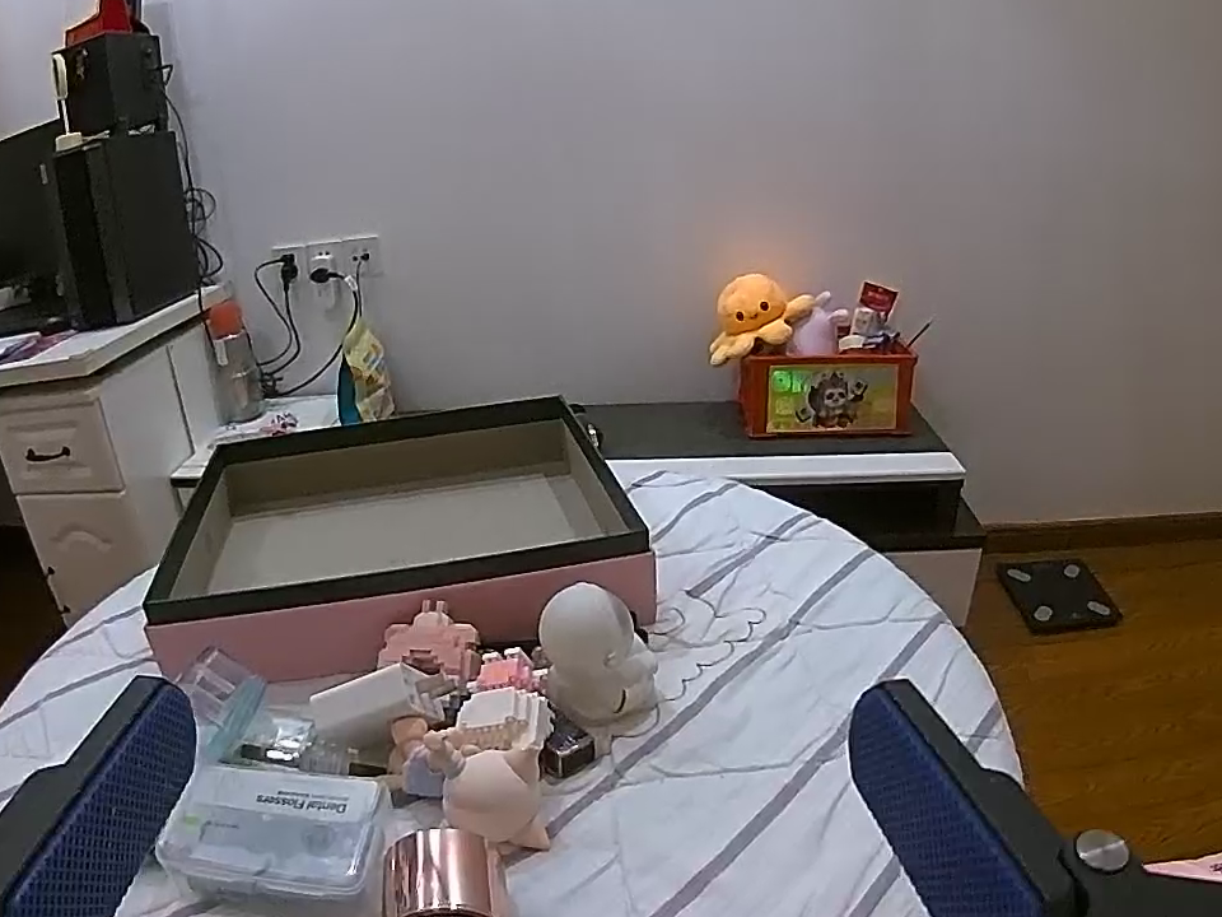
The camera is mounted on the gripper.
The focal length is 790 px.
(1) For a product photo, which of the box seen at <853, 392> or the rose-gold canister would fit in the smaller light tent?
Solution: the rose-gold canister
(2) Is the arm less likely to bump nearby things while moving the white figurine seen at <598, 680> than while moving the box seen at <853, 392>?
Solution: yes
